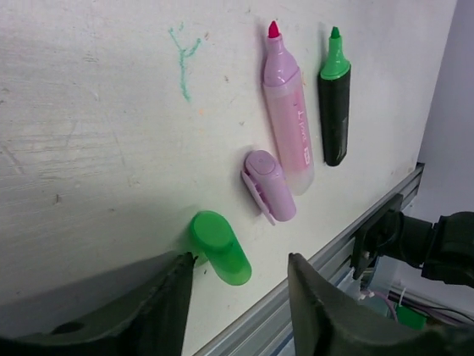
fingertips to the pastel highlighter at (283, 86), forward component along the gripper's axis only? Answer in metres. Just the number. 0.073
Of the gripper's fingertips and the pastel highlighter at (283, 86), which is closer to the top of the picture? The pastel highlighter at (283, 86).
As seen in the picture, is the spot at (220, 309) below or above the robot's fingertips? Below.
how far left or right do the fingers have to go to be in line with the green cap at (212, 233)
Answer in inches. 0.6 to the left
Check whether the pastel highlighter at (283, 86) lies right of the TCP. Yep.
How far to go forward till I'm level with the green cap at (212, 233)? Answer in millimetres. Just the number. 8
